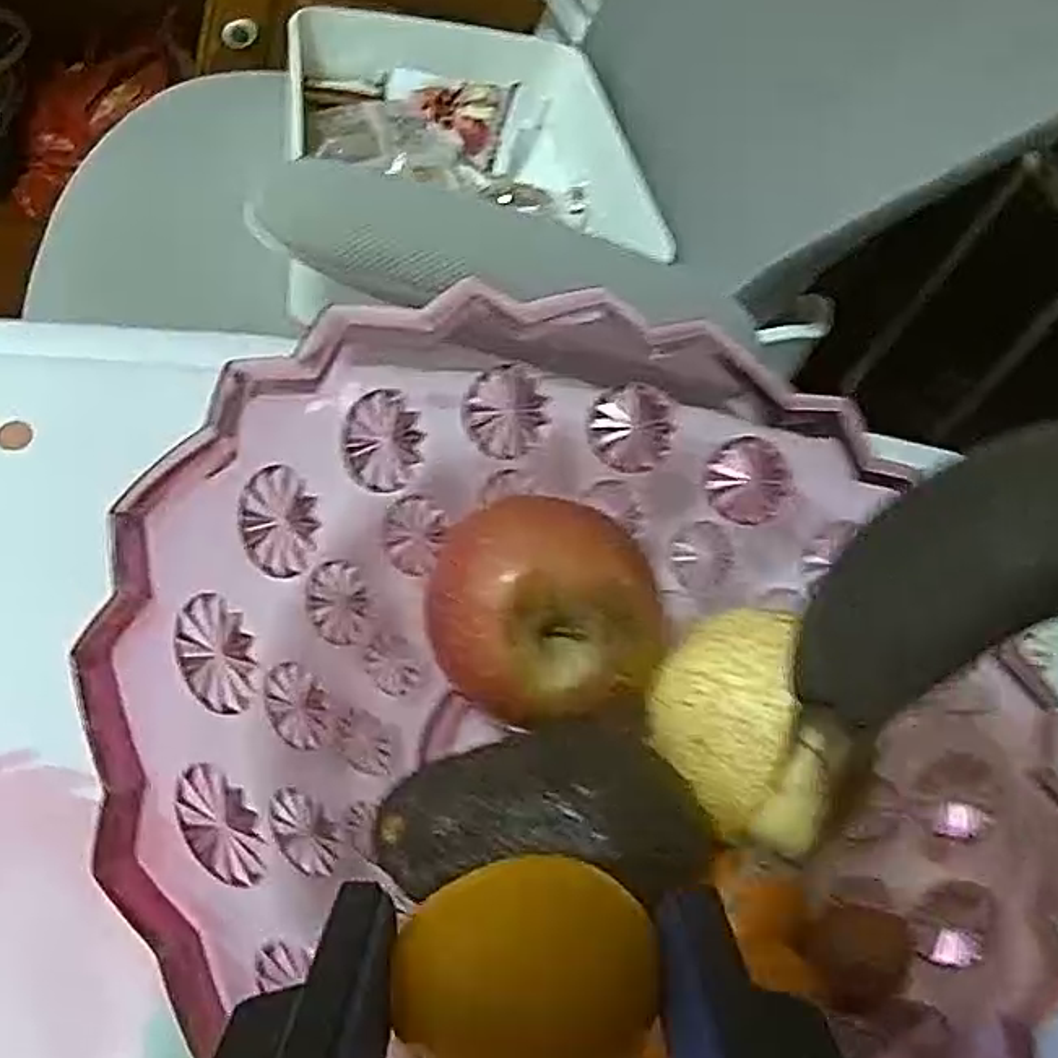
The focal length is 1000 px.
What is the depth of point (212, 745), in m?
0.222
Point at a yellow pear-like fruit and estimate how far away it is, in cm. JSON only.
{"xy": [730, 725], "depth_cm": 24.9}
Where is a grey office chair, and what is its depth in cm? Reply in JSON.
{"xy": [844, 2], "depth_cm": 49.4}
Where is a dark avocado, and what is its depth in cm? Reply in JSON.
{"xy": [535, 823], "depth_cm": 23.1}
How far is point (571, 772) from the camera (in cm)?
23.7
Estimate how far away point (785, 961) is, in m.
0.244
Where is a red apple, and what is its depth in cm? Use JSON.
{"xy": [543, 611], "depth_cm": 25.5}
